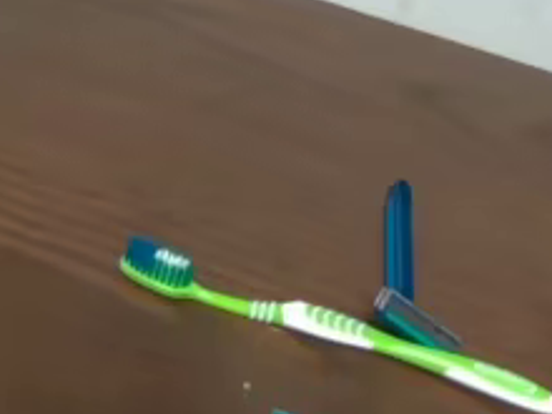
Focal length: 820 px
| depth of point (x=259, y=149) | 43.7 centimeters |
| point (x=94, y=342) depth (from camera) | 31.4 centimeters |
| farther object (point (x=352, y=199) | point (x=41, y=3)) | Point (x=41, y=3) |
| point (x=209, y=402) z distance from camera | 30.0 centimeters |
| range to point (x=191, y=407) | 29.8 centimeters |
| point (x=209, y=402)–point (x=432, y=81) distance | 31.3 centimeters |
| point (x=432, y=81) distance to camera | 54.0 centimeters |
| point (x=191, y=407)–point (x=41, y=3) distance | 31.9 centimeters |
